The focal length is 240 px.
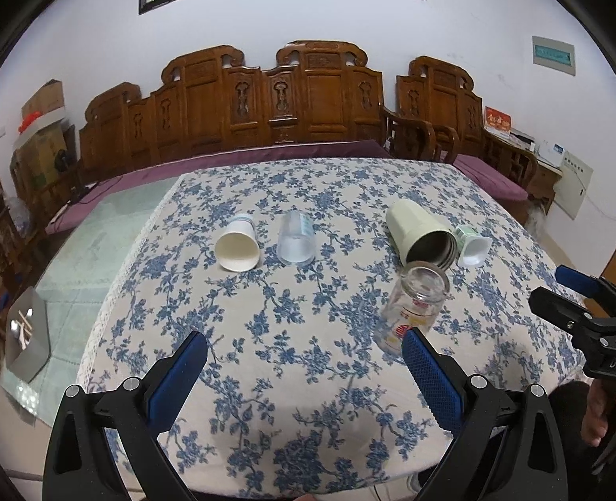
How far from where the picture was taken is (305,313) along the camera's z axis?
311 mm

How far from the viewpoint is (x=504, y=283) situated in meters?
0.34

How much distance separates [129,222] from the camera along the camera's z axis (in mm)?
514

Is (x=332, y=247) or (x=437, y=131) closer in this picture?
(x=332, y=247)

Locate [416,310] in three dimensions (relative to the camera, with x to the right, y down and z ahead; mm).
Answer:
(104, 56, 210)

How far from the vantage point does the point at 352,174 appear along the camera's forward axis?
2.153 feet

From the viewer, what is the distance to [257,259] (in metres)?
0.36

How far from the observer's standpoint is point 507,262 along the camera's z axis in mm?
378

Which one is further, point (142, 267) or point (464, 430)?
point (142, 267)

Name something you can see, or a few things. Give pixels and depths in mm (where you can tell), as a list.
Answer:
- carved wooden bench (266, 109): 1203 mm
- metal holder (27, 334)
- small white cup (474, 246): 354 mm
- clear plastic cup (295, 239)
- blue-flowered tablecloth (290, 350): 270 mm
- white paper cup (237, 246): 352 mm

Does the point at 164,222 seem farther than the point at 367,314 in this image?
Yes

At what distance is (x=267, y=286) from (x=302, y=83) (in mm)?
1286

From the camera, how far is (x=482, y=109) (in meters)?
1.20

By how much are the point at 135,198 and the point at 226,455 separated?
0.75 metres

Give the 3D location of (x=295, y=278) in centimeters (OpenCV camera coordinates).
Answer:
(-1.8, 4.1, 36.0)

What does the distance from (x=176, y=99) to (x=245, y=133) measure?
1.703ft

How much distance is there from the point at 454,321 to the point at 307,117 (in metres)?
1.30

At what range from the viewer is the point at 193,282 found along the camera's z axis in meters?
0.35
